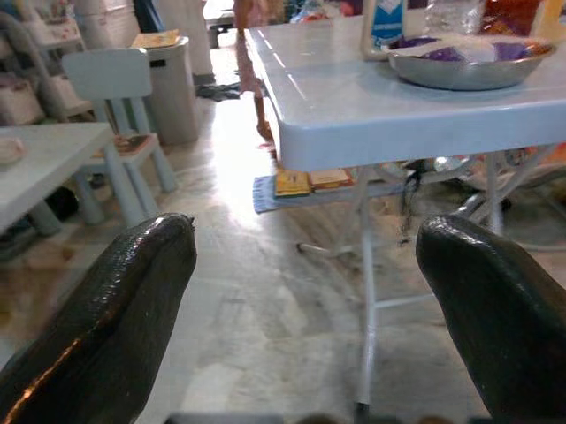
Check which of the surface at column 504, row 60 and the surface at column 42, row 167 is farther from the camera.
The surface at column 42, row 167.
Which has the larger distance to the camera, the surface at column 507, row 326 or the surface at column 358, row 379?
The surface at column 358, row 379.
Length of the straight line joining the surface at column 358, row 379 and the surface at column 42, row 167? A rough figure will do.
1000 mm.
Please give distance of the surface at column 528, row 330 from the surface at column 504, row 60. A rough figure will do.
362 mm.
Quick one: depth of the surface at column 457, row 78? A rough figure will do.
355 mm.
distance from camera to the surface at column 462, row 245? A rough figure will do.
83 mm.
What's the 3D distance the surface at column 457, row 78 to the surface at column 462, row 245? A rough figure will do.
332 mm.
what is distance of the surface at column 528, row 330 to the camera
A rough figure will do.
63 mm.
